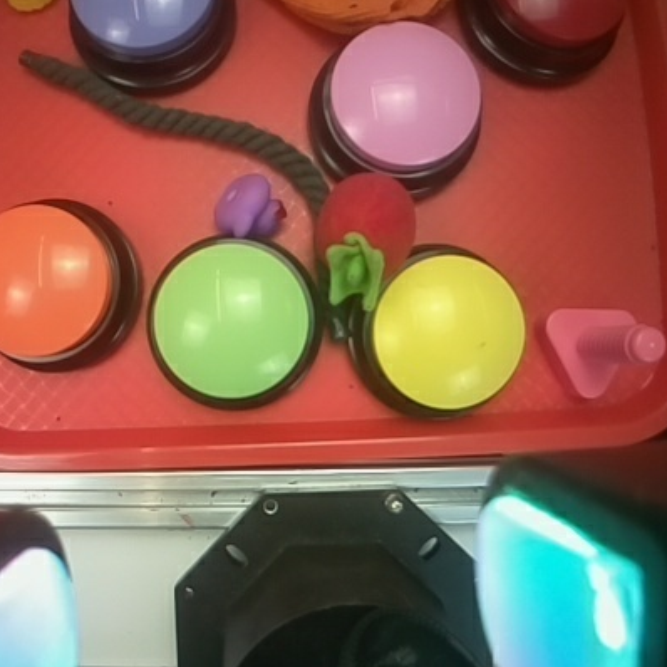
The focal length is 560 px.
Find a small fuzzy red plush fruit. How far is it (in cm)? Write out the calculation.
Pixel: (366, 213)
Edge pixels: (315, 242), (413, 242)
Size in pixels = 413 - 315 = 98 px
Real size ≈ 4.3 cm
Depth = focal length * real size / size in pixels = 560 * 4.3 / 98 = 24.6 cm
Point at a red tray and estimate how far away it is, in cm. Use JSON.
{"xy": [280, 434], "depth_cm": 27.8}
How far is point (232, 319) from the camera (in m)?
0.25
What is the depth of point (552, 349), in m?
0.28
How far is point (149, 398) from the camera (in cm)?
28.4
